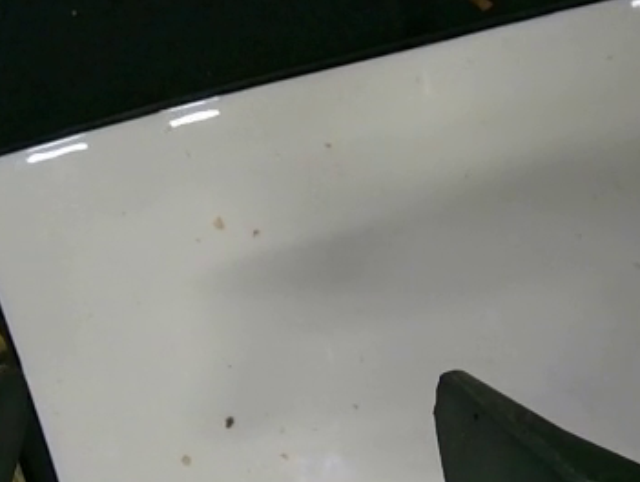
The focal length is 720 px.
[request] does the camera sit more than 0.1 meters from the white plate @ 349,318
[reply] yes
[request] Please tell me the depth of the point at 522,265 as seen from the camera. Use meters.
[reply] around 0.217 meters
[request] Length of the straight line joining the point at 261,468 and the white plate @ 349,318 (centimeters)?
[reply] around 6.0 centimeters
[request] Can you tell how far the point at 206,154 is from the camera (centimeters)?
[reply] around 21.8 centimeters
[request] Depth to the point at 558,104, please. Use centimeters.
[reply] around 20.6 centimeters
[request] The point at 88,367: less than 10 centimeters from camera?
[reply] no
